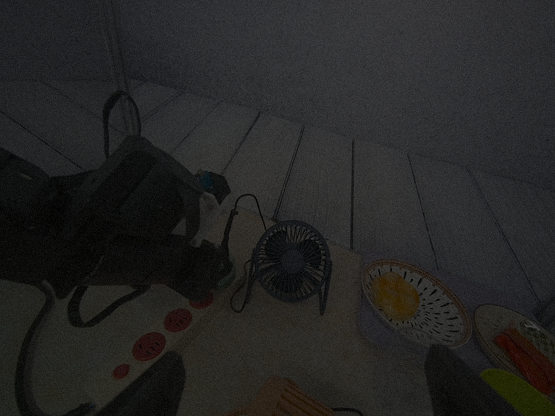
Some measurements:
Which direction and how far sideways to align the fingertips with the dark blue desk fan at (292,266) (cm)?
0.5 centimeters to the left or so.
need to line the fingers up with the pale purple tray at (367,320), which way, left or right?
Right, I think.
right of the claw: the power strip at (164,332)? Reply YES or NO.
NO
